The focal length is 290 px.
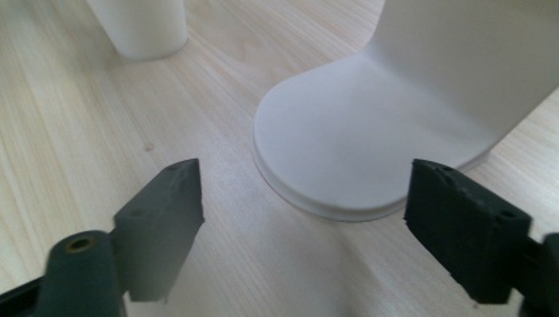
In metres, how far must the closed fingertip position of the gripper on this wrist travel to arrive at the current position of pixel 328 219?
0.040

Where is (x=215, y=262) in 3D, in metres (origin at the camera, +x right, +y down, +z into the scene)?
(-0.028, 0.046, 0.128)

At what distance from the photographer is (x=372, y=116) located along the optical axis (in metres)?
0.169

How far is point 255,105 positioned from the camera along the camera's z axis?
0.185m

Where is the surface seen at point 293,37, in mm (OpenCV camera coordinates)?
(12, -97, 231)

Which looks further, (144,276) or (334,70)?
(334,70)

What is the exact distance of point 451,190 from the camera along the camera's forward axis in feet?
0.231

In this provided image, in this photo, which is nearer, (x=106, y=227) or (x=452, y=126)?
(x=106, y=227)

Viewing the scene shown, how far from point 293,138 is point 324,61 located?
87 mm

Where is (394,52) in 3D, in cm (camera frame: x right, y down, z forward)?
(7.4, -6.7, 18.2)

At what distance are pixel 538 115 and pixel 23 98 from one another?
336 millimetres

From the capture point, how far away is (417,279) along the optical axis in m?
0.126

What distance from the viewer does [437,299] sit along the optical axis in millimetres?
122

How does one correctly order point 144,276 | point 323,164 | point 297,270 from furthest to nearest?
point 323,164, point 297,270, point 144,276

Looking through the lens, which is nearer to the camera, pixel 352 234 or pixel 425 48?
pixel 352 234

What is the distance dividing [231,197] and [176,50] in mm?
131

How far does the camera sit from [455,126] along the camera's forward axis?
0.524 feet

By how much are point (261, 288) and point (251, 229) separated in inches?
1.07

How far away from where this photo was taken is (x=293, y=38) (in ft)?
0.753

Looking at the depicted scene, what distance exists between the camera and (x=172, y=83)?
195mm

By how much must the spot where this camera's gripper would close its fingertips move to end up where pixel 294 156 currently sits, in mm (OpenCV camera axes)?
(-1, -7, 39)

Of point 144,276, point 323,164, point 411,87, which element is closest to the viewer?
point 144,276

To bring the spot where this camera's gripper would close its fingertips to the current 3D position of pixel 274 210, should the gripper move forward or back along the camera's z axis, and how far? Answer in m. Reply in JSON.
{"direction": "forward", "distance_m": 0.030}

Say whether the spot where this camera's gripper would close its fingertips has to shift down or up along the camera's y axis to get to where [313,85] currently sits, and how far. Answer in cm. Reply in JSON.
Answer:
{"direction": "up", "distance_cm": 5.3}

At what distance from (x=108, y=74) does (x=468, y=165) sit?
0.772 feet

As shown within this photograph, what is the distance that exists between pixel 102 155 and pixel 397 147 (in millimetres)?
163

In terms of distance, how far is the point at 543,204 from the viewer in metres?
0.150
